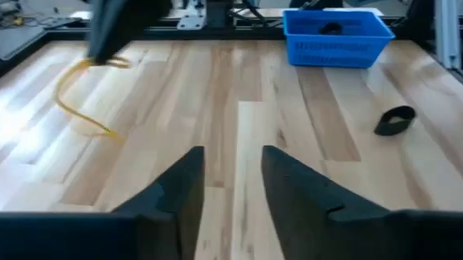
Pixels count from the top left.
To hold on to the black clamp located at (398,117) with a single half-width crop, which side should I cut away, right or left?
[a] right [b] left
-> [b] left
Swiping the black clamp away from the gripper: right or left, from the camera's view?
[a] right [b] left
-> [a] right
